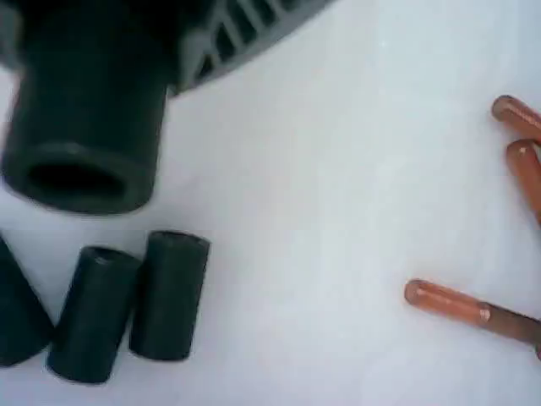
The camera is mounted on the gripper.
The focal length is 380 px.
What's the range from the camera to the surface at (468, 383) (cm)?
Around 19.6 cm.
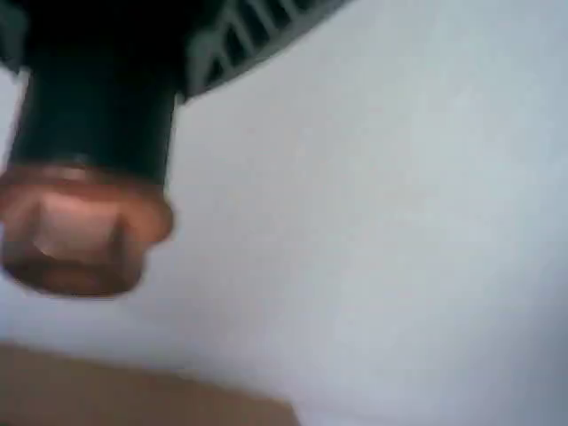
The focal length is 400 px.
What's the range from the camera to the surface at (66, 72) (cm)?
Around 6.9 cm.
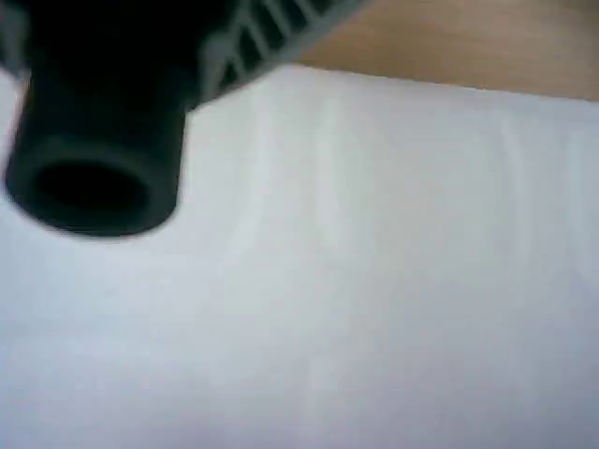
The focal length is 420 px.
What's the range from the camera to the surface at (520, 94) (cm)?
Around 19.5 cm.
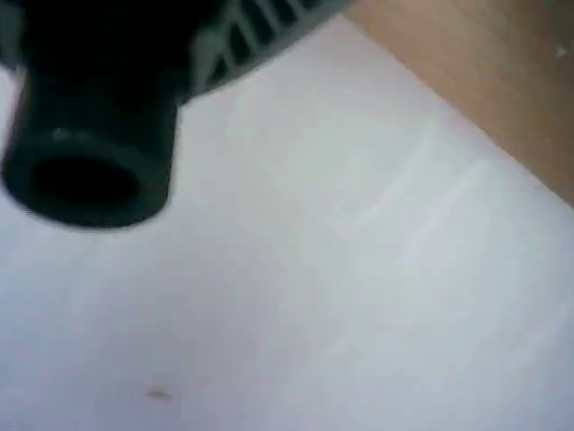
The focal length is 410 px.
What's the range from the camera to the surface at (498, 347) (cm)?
Around 24.9 cm.
